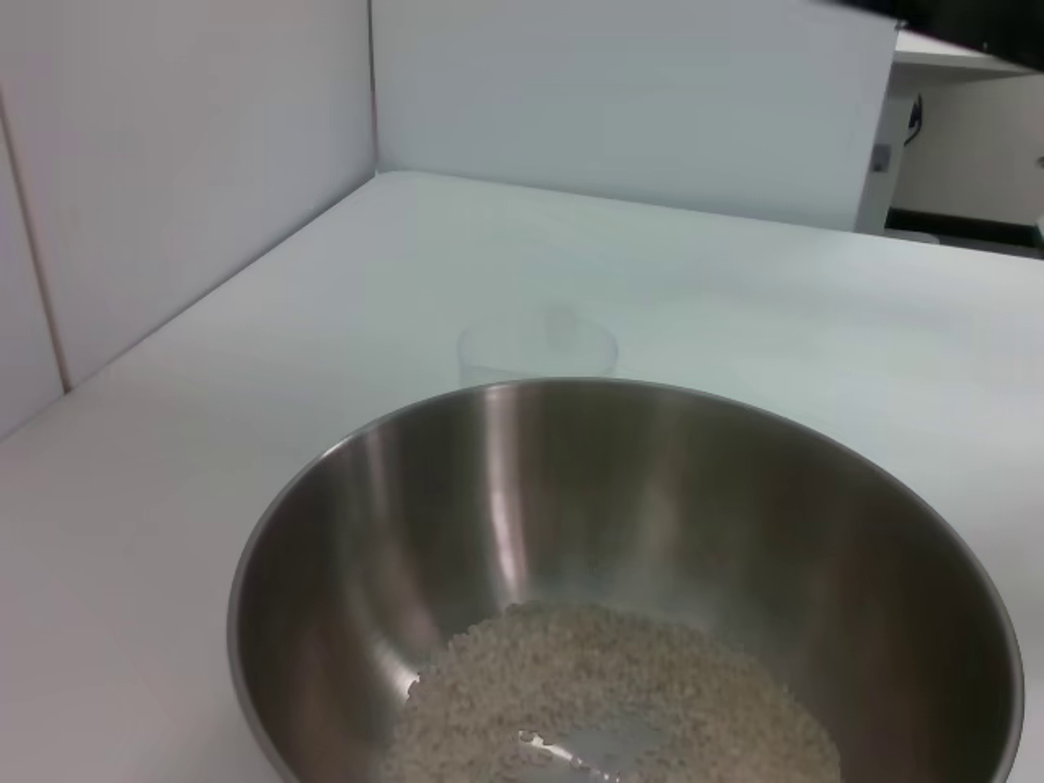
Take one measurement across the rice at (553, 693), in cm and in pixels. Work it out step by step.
Physical size: about 13.6 cm
Edges: (410, 693), (790, 693)
Size in pixels = 790 - 410 = 380 px
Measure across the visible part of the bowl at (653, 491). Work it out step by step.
Physical size: about 21.6 cm
Edges: (234, 580), (990, 580)
Size in pixels = 990 - 234 = 756 px
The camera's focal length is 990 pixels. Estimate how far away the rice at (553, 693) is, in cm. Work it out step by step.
Distance from the camera = focal length * physical size / size in pixels = 990 * 13.6 / 380 = 35.4 cm
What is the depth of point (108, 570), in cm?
42.2
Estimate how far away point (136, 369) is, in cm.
56.0
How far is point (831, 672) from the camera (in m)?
0.346
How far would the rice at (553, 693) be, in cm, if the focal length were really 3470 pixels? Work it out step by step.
Distance from the camera = focal length * physical size / size in pixels = 3470 * 13.6 / 380 = 124.2 cm
